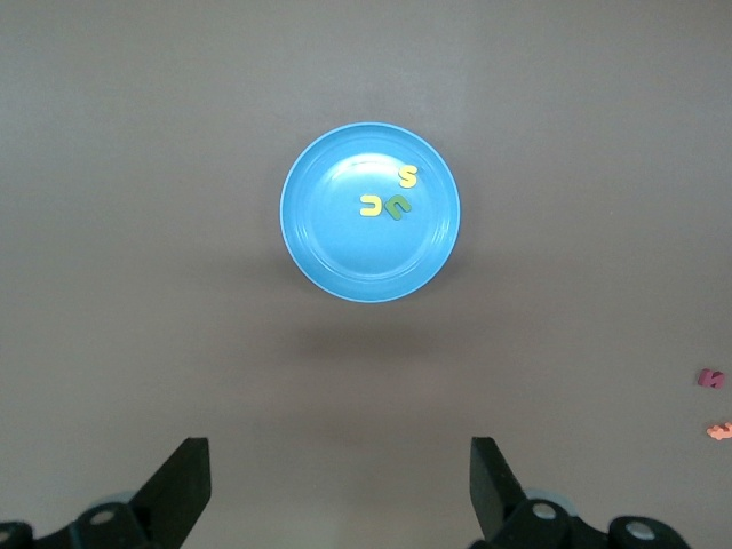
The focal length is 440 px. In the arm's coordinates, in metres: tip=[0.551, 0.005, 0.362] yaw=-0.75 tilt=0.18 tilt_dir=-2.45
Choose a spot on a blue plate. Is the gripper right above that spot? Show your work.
Blue plate: pixel (343, 252)
Where the gripper would land: (367, 252)
Gap right in the image ≈ -0.027 m
Gap up in the image ≈ 0.001 m
Image right, in the arm's axes = (cos(yaw), sin(yaw)) = (cos(-0.75), sin(-0.75)) = (0.732, -0.682)
Image up, in the arm's axes = (-sin(yaw), cos(yaw)) = (0.682, 0.732)
Move = gap right * image right + gap up * image up = -0.027 * (0.732, -0.682) + 0.001 * (0.682, 0.732) = (-0.019, 0.019) m
Goal = tip + move = (0.551, 0.005) + (-0.019, 0.019) = (0.532, 0.024) m
Length of the move = sqrt((-0.019)^2 + 0.019^2) = 0.027 m
Lined up (within 0.02 m)? 0.027 >= 0.02, so no
